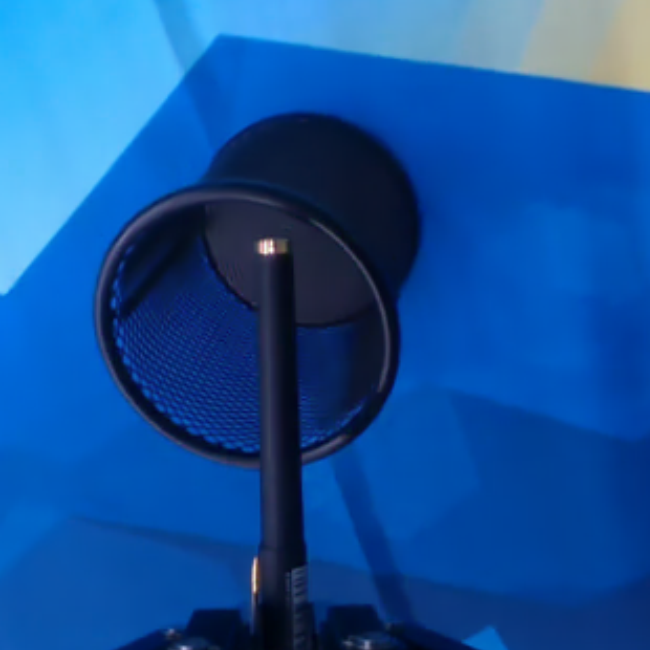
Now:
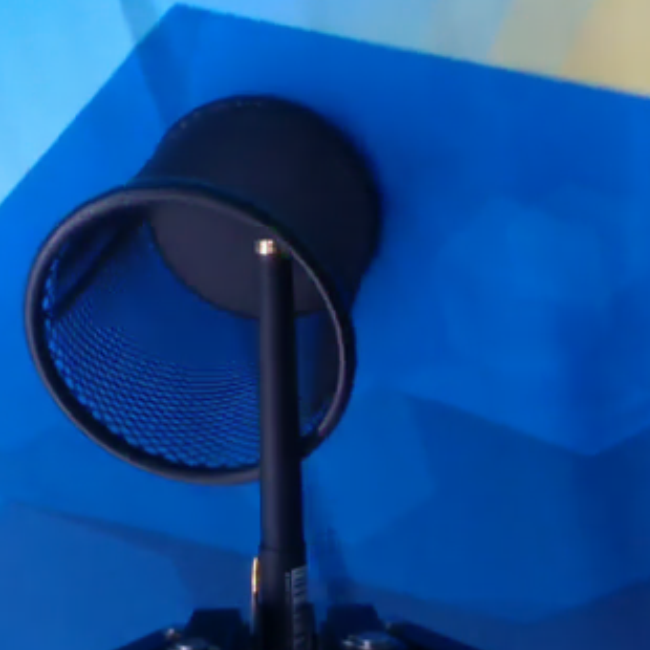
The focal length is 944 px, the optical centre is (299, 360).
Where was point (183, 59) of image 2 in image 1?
[229, 84]
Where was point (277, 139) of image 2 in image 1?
[326, 153]
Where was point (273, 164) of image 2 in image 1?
[327, 175]
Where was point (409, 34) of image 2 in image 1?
[443, 50]
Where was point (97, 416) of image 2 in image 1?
[172, 418]
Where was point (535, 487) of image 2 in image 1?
[578, 475]
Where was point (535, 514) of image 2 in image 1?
[579, 501]
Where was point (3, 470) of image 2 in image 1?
[61, 487]
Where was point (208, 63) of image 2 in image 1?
[253, 87]
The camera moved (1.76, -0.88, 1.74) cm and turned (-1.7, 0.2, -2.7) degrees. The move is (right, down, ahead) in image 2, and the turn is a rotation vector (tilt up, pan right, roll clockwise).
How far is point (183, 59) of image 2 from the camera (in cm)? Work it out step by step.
Match in image 1: (229, 84)
Lens distortion: small
Corrected for the turn = (229, 84) rotated by (1.7, -0.2, 2.7) degrees = (239, 50)
Shift in x = 239 - 183 = 56 px
Pixels from centre = 239 - 299 = -60 px
Depth = (focal length * move right - pixels from centre * move ahead) / shift = (944 * 1.76 - (-60) * 1.74) / 56 = (1661.44 - (-104.4)) / 56 = 1765.84 / 56 = 31.5 cm
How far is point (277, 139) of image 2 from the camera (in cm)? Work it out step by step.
Match in image 1: (326, 153)
Lens distortion: small
Corrected for the turn = (326, 153) rotated by (1.7, -0.2, 2.7) degrees = (333, 125)
Shift in x = 333 - 277 = 56 px
Pixels from centre = 333 - 299 = 34 px
Depth = (focal length * move right - pixels from centre * move ahead) / shift = (944 * 1.76 - 34 * 1.74) / 56 = (1661.44 - 59.16) / 56 = 1602.28 / 56 = 28.6 cm
